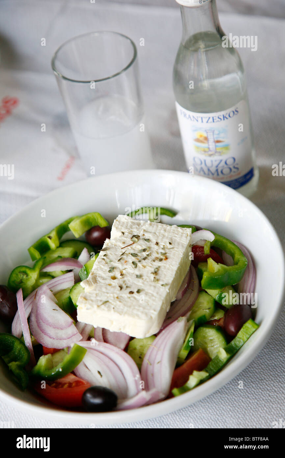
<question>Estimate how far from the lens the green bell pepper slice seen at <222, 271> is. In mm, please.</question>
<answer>449 millimetres</answer>
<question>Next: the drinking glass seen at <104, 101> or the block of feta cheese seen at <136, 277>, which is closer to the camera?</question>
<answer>The block of feta cheese</answer>
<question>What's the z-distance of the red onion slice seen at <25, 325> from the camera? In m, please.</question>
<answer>0.459 metres</answer>
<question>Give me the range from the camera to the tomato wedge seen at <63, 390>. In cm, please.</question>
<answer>42.3 centimetres</answer>
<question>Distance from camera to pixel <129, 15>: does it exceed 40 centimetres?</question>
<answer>Yep</answer>
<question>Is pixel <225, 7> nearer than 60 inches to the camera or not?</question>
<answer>Yep</answer>
